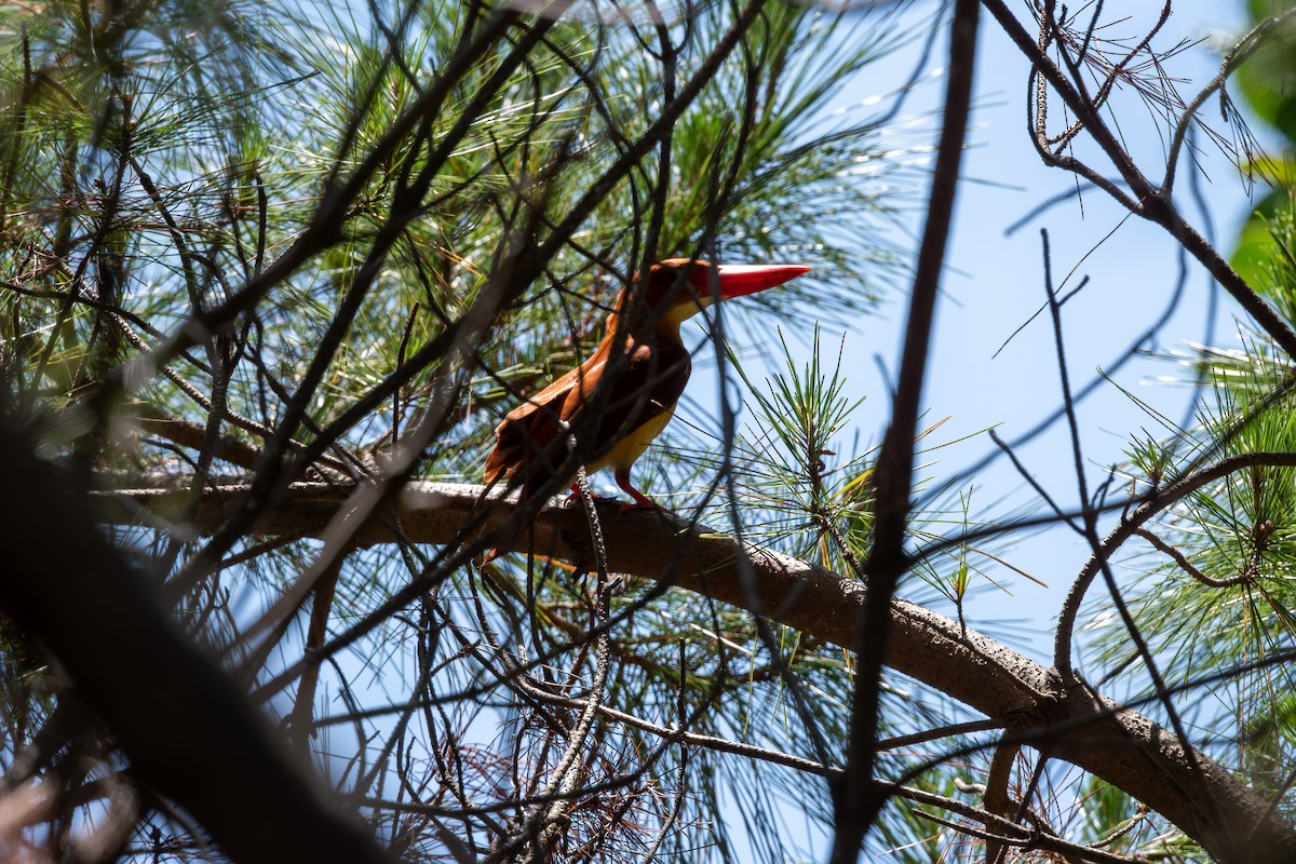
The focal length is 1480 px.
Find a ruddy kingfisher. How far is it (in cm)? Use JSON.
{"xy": [631, 390], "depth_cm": 89.4}
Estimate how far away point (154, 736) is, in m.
0.420
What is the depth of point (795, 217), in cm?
106.3
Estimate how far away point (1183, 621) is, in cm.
76.1
